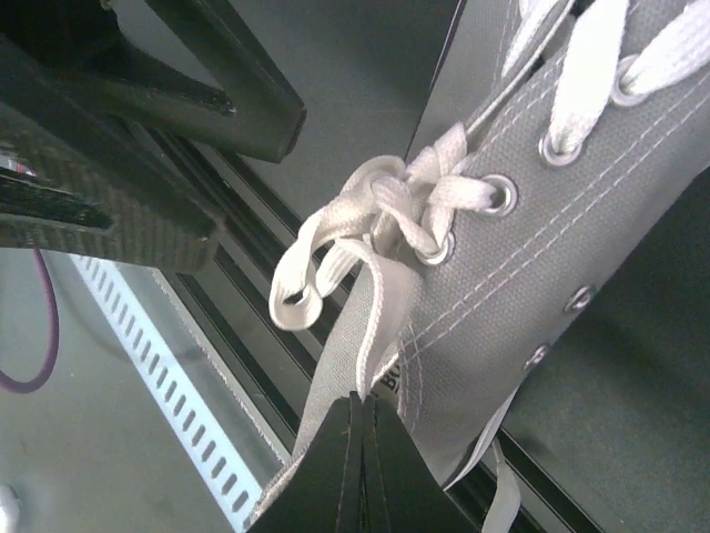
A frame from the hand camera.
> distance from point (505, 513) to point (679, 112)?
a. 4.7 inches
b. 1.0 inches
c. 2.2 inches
a. 4.7 inches
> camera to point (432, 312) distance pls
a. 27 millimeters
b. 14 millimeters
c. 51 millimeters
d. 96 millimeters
d. 96 millimeters
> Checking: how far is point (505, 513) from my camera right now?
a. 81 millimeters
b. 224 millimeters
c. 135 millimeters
c. 135 millimeters
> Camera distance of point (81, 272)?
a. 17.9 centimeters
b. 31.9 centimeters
b. 31.9 centimeters
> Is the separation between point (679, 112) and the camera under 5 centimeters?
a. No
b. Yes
a. No
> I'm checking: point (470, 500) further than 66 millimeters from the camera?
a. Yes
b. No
a. Yes
